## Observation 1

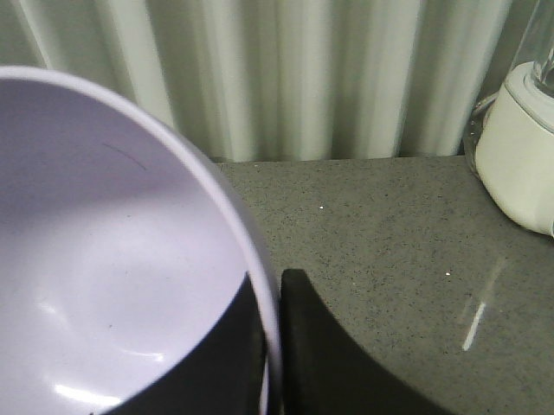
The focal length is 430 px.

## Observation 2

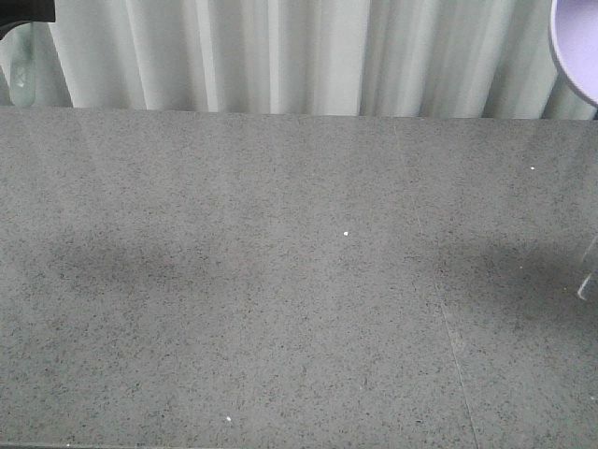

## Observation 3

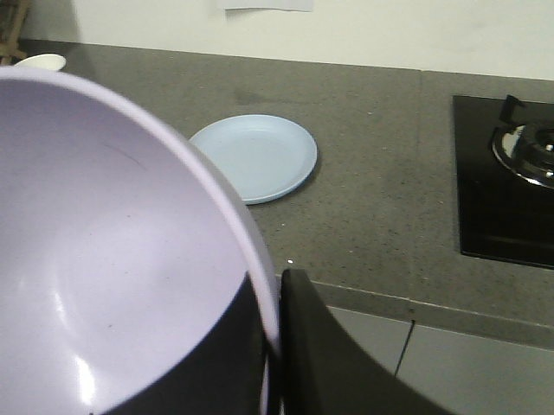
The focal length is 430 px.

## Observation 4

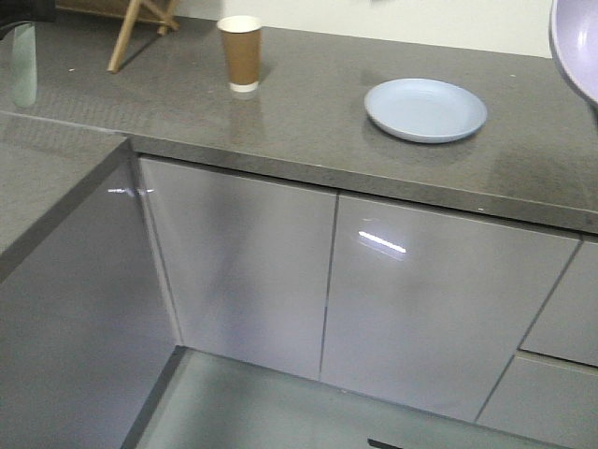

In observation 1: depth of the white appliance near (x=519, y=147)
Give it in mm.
That's 548mm.
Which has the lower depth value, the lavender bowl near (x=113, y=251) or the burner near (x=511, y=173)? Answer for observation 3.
The lavender bowl is closest.
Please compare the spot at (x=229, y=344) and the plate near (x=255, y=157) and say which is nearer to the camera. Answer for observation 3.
Pretty sure it's the spot at (x=229, y=344).
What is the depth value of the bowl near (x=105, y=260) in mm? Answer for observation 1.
165mm from the camera.
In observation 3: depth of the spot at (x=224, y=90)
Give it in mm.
Somewhere near 917mm.
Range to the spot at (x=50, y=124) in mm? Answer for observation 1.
Close to 134mm.
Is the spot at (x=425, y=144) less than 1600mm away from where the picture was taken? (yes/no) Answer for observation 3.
Yes.
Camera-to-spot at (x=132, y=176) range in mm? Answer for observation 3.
Approximately 150mm.
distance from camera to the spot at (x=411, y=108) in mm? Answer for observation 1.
724mm or so.
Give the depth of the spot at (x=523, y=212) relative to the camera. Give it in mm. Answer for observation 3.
About 615mm.
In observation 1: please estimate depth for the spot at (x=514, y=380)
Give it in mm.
It's 459mm away.
